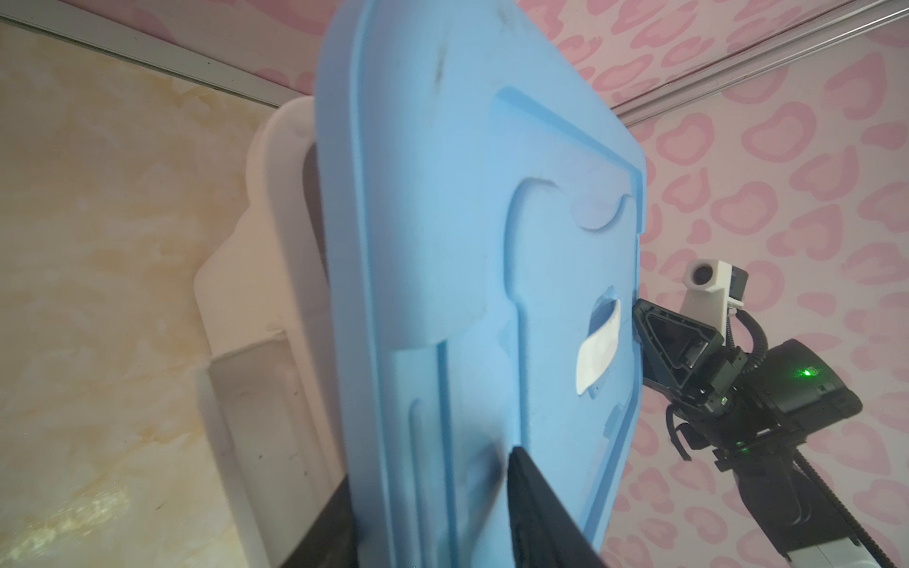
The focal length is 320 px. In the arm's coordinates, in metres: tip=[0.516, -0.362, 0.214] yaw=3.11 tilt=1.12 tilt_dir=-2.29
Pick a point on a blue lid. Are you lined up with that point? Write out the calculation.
Blue lid: at (481, 164)
Going straight down, the gripper lands at: (439, 467)
Offset right in the image ≈ -0.032 m, after correcting for the viewing angle (in raw pixels, the point is right of the landing spot)
Offset up in the image ≈ 0.062 m
Image right, in the arm's axes = (cos(yaw), sin(yaw)) = (cos(3.11), sin(3.11)) = (-1.000, 0.032)
Image up, in the arm's axes = (-sin(yaw), cos(yaw)) = (-0.032, -1.000)
Move = offset right · image right + offset up · image up = -0.032 · (-1.000, 0.032) + 0.062 · (-0.032, -1.000) = (0.030, -0.063) m
Target = tip + move = (0.516, -0.362) + (0.030, -0.063) = (0.546, -0.425) m
Length of the move = √(0.030² + (-0.063)²) = 0.070 m
Lined up (within 0.02 m)? 0.070 ≥ 0.02, so no
